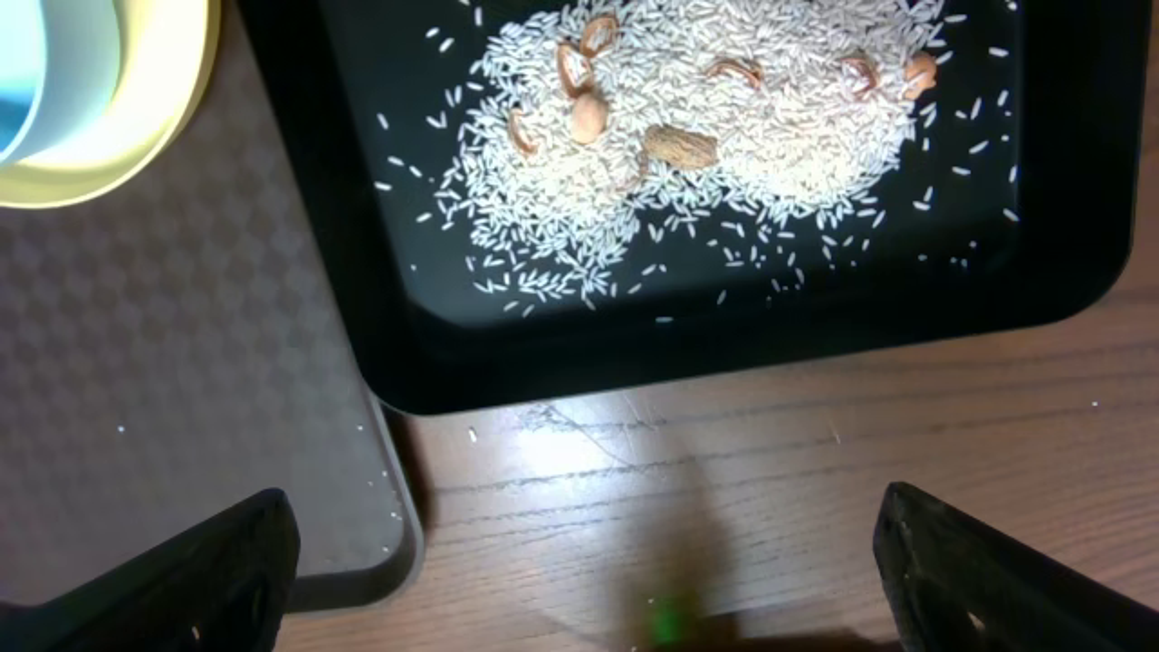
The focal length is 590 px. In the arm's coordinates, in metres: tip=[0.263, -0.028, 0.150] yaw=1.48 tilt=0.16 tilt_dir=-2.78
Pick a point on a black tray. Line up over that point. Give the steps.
Black tray: at (453, 355)
Going straight down, the gripper lands at: (602, 297)
Gap right in the image ≈ -0.066 m
Gap up in the image ≈ -0.029 m
Image right, in the arm's axes = (cos(yaw), sin(yaw)) = (cos(1.48), sin(1.48)) = (0.091, 0.996)
Image up, in the arm's axes = (-sin(yaw), cos(yaw)) = (-0.996, 0.091)
Move = gap right * image right + gap up * image up = -0.066 * (0.091, 0.996) + (-0.029) * (-0.996, 0.091) = (0.023, -0.068) m
New position = tip + move = (0.263, -0.028) + (0.023, -0.068) = (0.286, -0.096) m
Length of the move = sqrt(0.023^2 + (-0.068)^2) = 0.072 m
Lined up already (within 0.02 m)? 0.072 >= 0.02, so no
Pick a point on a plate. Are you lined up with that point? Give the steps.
Plate: at (95, 162)
Going straight down, the gripper lands at: (602, 297)
Gap right in the image ≈ -0.211 m
Gap up in the image ≈ 0.055 m
Image right, in the arm's axes = (cos(yaw), sin(yaw)) = (cos(1.48), sin(1.48)) = (0.091, 0.996)
Image up, in the arm's axes = (-sin(yaw), cos(yaw)) = (-0.996, 0.091)
Move = gap right * image right + gap up * image up = -0.211 * (0.091, 0.996) + 0.055 * (-0.996, 0.091) = (-0.074, -0.205) m
New position = tip + move = (0.263, -0.028) + (-0.074, -0.205) = (0.189, -0.233) m
Length of the move = sqrt((-0.074)^2 + (-0.205)^2) = 0.218 m
Lined up (within 0.02 m)? 0.218 >= 0.02, so no
